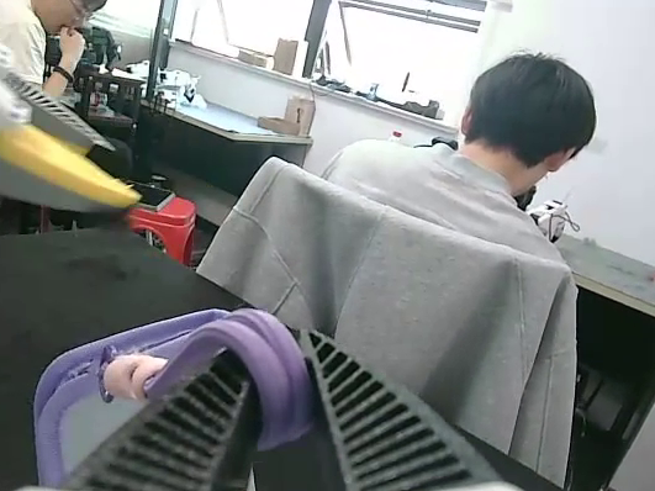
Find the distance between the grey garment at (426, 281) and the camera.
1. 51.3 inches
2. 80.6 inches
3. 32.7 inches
3.
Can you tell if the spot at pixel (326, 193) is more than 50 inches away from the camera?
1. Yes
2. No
2.
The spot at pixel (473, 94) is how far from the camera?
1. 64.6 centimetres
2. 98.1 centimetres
2.
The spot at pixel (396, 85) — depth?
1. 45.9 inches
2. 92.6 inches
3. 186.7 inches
2.
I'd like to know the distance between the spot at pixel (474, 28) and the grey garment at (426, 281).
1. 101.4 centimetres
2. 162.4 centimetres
2.
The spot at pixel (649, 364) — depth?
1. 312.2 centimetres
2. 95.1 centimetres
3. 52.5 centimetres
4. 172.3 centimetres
4.
